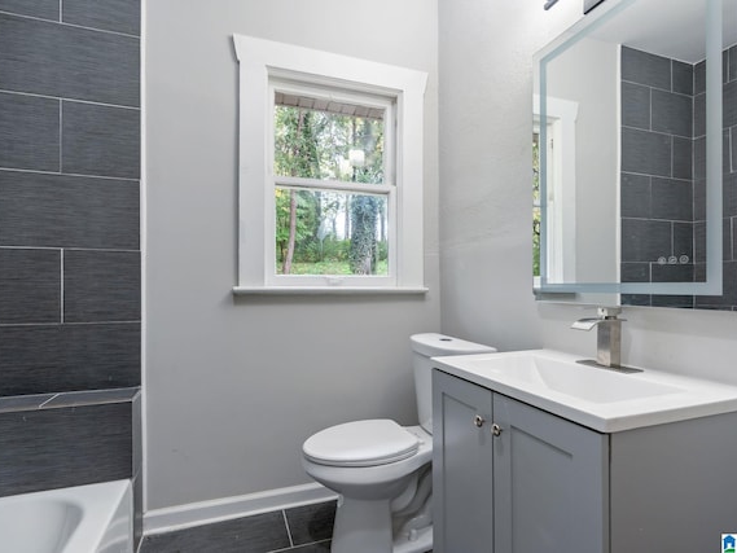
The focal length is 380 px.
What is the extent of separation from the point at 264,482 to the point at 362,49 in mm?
2082

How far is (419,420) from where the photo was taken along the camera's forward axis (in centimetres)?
185

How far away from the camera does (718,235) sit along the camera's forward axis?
913 millimetres

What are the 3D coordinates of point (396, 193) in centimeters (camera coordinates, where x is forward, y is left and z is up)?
(199, -15, 43)

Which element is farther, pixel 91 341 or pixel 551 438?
pixel 91 341

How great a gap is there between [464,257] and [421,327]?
43 cm

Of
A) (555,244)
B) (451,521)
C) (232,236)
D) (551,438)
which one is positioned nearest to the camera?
(551,438)

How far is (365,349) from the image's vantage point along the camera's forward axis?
1877 mm

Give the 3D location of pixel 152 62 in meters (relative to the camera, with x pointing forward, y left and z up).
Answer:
(1.56, 0.90, 0.88)

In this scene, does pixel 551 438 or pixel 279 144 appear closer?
pixel 551 438

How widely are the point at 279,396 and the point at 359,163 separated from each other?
120 centimetres

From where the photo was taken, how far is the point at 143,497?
152 centimetres

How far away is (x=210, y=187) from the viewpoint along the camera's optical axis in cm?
163

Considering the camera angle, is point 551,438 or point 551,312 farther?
point 551,312

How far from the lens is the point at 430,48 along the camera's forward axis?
2024 mm

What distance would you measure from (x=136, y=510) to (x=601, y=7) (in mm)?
2327

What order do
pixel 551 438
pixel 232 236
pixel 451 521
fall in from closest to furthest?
pixel 551 438
pixel 451 521
pixel 232 236

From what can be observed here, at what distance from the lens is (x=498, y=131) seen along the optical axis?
1.62 meters

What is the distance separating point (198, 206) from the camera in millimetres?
1612

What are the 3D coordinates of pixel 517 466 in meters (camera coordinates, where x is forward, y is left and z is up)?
(0.89, -0.34, -0.44)

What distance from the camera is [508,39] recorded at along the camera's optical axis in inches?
61.7

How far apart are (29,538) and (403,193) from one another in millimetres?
1926

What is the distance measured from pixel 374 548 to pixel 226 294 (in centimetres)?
113
